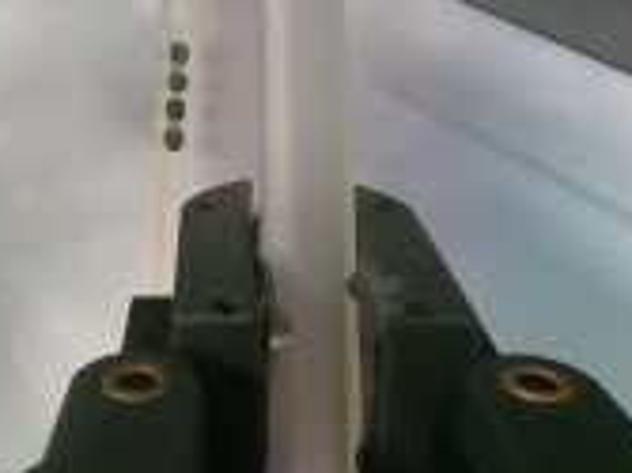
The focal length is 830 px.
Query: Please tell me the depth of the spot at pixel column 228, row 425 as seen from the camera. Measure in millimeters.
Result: 80 mm, roughly.
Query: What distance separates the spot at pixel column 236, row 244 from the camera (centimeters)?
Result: The spot at pixel column 236, row 244 sits about 9.4 cm away.
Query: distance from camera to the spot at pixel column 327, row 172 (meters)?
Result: 0.096 m or so.
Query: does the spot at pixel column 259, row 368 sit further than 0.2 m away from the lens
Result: Nope
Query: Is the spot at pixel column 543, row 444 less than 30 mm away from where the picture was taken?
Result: Nope
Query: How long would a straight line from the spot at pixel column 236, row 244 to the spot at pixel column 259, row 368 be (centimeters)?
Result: 1.8 cm or so.
